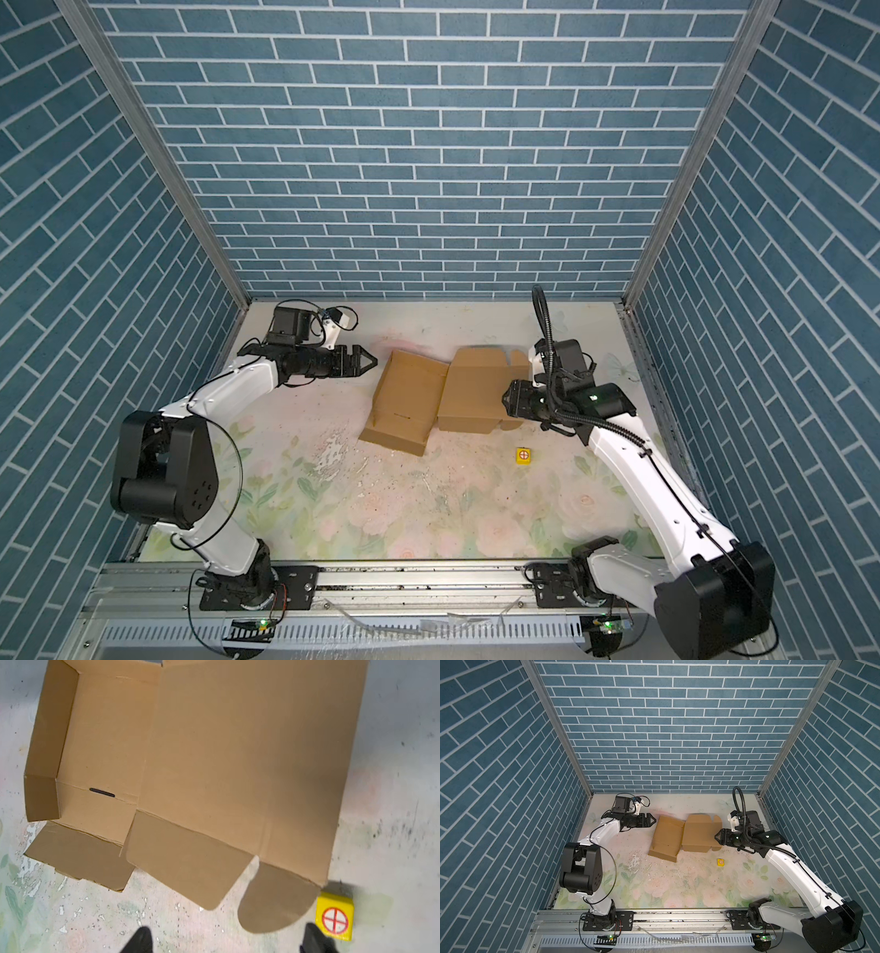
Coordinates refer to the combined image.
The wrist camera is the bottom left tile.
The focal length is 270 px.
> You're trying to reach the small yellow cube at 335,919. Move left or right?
Right.
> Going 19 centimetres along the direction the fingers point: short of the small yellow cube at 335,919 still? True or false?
False.
